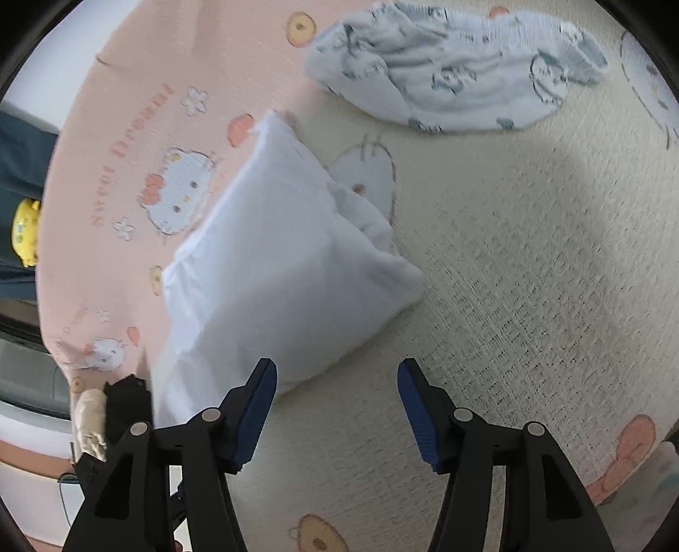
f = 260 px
Find the depth of point column 529, row 411. Give it in centimetres. 9.9
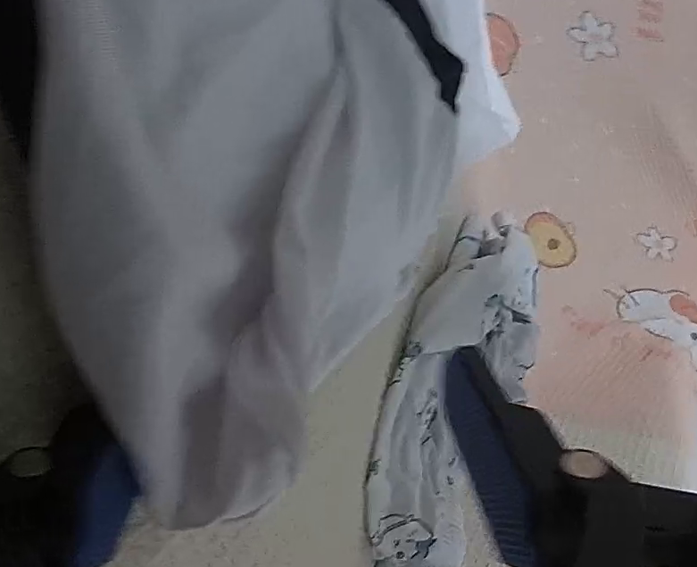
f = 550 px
Find the depth of point column 180, row 37. Give it in centimetres. 10.0
